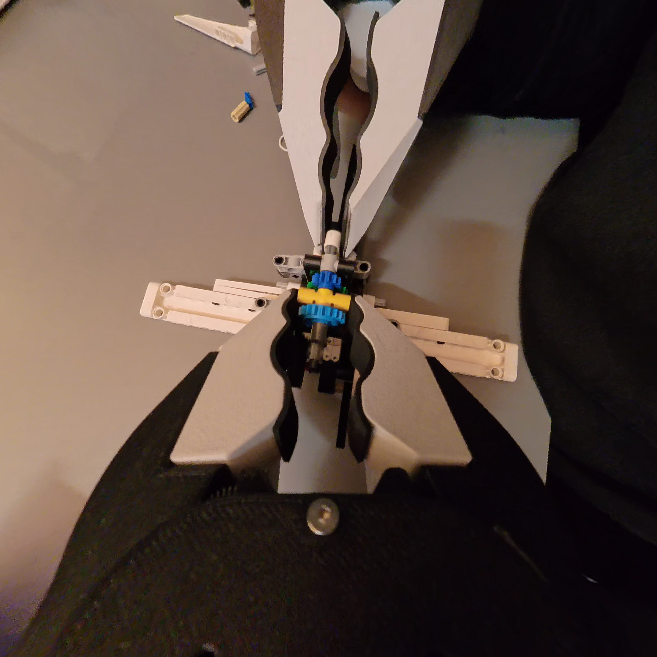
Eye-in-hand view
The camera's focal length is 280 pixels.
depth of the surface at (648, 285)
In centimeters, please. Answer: The camera is 12.2 cm from the surface at (648, 285).
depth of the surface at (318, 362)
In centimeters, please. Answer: The camera is 12.8 cm from the surface at (318, 362).
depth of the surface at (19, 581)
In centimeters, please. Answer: The camera is 14.1 cm from the surface at (19, 581).
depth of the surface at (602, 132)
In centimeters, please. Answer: The camera is 15.9 cm from the surface at (602, 132).
